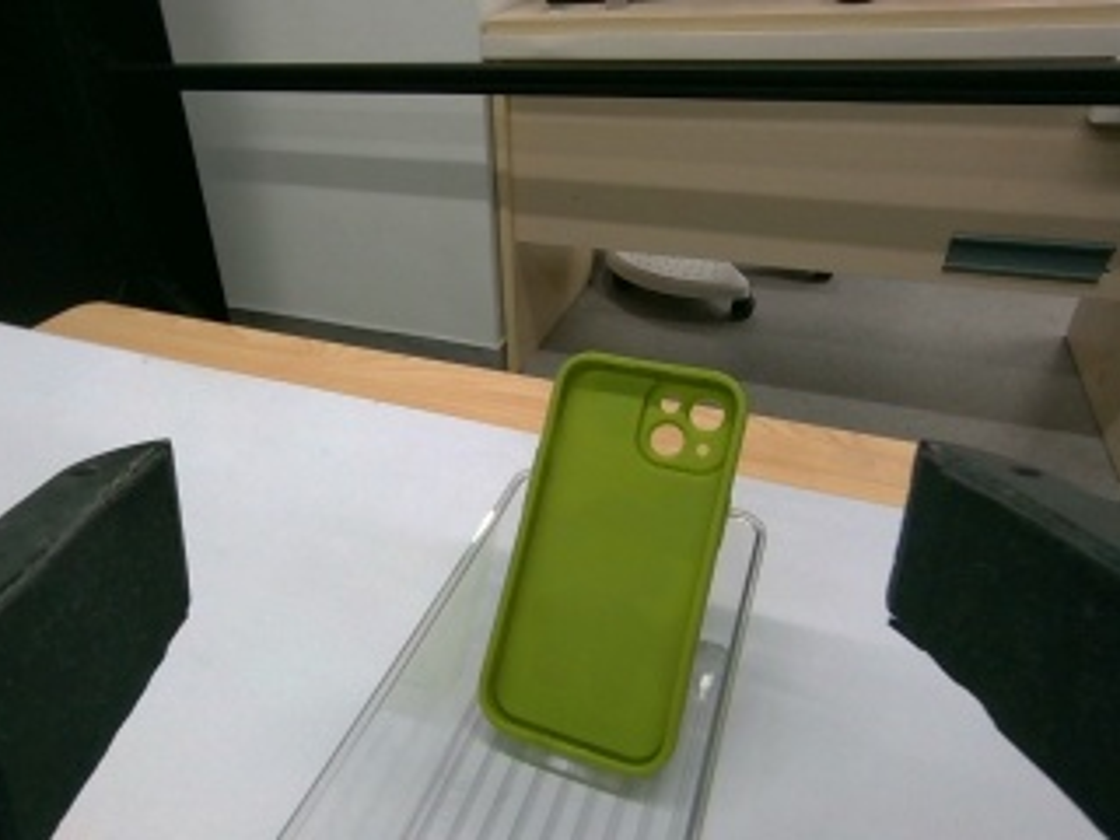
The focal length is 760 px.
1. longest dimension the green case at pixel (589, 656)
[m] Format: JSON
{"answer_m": 0.151}
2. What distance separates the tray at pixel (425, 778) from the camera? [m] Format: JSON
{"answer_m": 0.282}
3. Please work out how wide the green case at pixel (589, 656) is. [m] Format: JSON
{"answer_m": 0.073}
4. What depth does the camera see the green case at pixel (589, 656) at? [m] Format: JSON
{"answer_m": 0.287}
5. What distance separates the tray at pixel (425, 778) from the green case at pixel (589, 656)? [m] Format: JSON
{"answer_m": 0.076}
